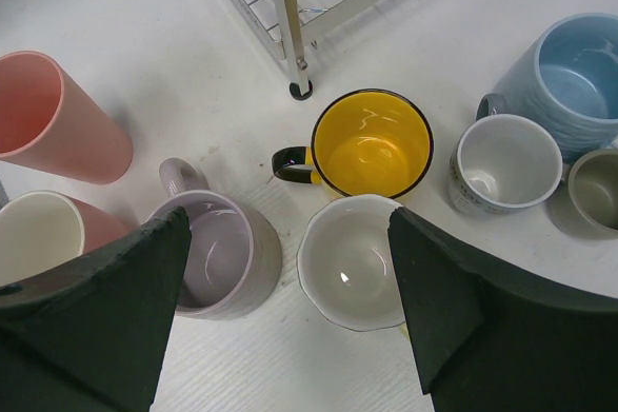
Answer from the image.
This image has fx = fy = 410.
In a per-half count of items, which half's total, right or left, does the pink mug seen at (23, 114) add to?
left

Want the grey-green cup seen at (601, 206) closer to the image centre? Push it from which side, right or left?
right

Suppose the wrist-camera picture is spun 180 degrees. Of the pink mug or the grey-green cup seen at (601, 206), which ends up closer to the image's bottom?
the pink mug

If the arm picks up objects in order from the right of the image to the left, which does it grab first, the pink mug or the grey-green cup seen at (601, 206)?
the grey-green cup

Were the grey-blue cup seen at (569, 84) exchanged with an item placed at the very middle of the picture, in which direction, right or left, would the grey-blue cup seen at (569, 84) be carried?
left

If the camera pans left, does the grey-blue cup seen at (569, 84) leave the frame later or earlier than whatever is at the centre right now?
earlier

